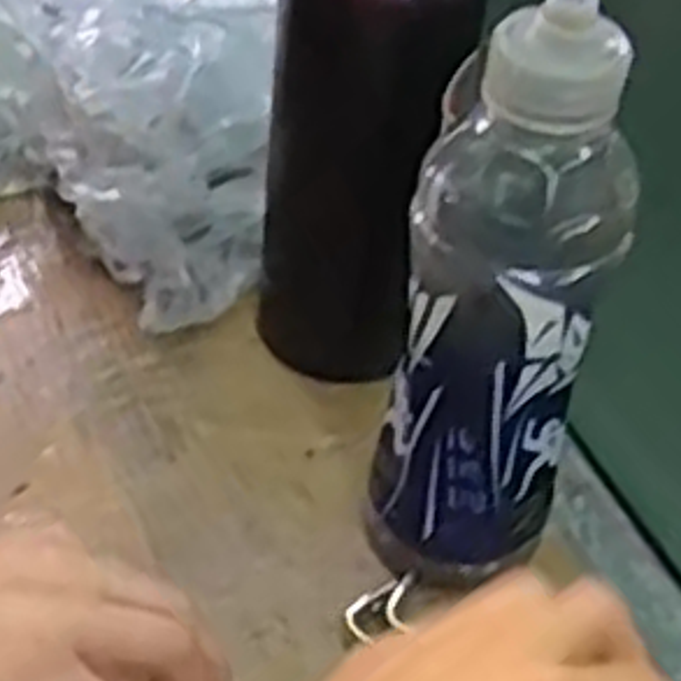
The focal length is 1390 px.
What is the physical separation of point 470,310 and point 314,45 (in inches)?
5.52

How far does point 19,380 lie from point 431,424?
204mm

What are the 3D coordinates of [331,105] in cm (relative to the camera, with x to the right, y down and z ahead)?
(-0.4, -9.0, 54.4)

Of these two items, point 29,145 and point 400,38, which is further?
point 29,145

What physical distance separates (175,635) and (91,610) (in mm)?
28

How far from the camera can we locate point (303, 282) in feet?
1.962

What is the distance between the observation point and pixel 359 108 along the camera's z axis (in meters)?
0.539

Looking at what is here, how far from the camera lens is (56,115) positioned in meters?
0.679

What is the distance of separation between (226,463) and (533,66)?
229 mm

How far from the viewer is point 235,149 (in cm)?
62.6

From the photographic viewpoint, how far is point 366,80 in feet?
1.746

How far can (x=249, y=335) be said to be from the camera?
63.0 cm

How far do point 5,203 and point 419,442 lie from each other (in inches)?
11.51

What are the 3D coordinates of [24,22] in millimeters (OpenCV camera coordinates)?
(-146, -147, 641)

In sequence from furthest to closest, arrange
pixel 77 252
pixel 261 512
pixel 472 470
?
1. pixel 77 252
2. pixel 261 512
3. pixel 472 470

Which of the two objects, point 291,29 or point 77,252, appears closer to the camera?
point 291,29

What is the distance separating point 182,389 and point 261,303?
60 mm

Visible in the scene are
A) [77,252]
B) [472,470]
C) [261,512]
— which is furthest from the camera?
[77,252]

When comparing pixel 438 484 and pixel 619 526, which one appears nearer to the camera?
pixel 438 484

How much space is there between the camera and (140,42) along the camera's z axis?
0.601 meters

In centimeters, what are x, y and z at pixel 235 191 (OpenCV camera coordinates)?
(-4.9, -6.9, 64.7)

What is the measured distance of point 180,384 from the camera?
0.603 m

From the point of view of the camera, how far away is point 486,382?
466 millimetres
